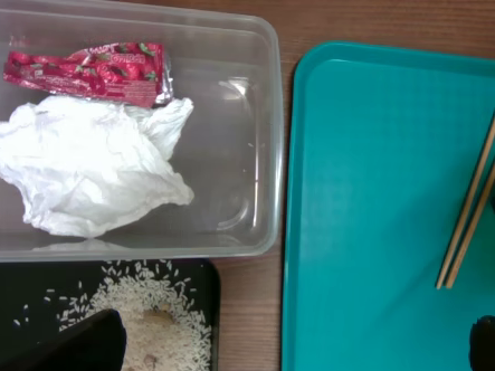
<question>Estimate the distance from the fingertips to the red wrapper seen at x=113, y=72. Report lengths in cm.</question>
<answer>31.5</answer>
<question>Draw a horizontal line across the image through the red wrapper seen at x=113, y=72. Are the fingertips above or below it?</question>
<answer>below</answer>
